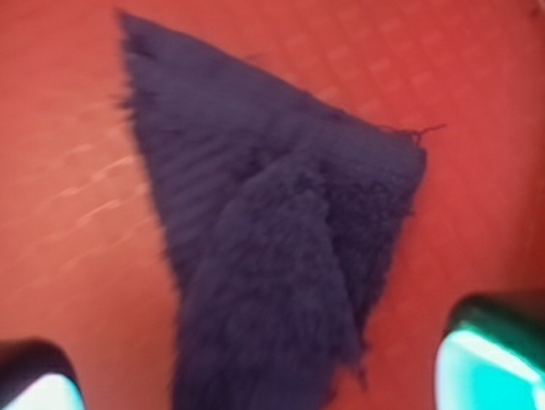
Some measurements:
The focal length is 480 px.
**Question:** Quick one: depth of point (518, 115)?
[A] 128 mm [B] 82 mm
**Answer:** [A]

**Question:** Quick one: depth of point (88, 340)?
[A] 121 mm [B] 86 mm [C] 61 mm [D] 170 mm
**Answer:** [A]

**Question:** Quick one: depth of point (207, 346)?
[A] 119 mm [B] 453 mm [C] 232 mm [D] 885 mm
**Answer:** [A]

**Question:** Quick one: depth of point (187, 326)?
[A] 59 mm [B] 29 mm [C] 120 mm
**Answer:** [C]

